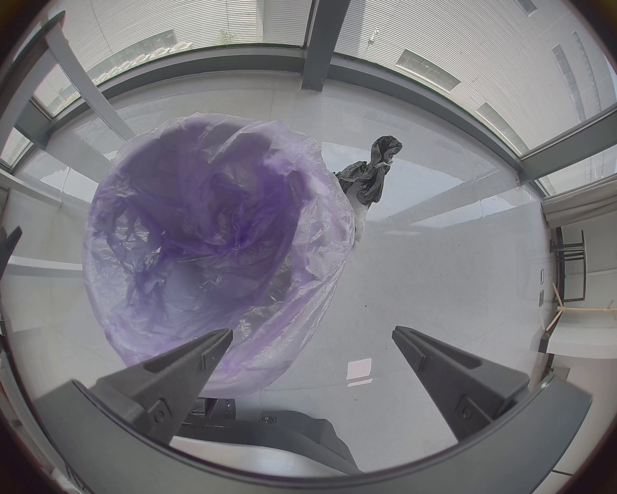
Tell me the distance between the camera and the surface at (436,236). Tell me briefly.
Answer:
42.2 cm from the camera.
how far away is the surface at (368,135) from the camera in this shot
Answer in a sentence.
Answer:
It's 42.4 cm away.
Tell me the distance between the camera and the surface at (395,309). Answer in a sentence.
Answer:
The camera is 37.6 cm from the surface at (395,309).
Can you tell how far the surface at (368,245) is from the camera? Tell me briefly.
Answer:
Roughly 38.5 cm from the viewpoint.
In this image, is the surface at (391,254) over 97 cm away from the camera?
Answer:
no
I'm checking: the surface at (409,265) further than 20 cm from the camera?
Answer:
yes
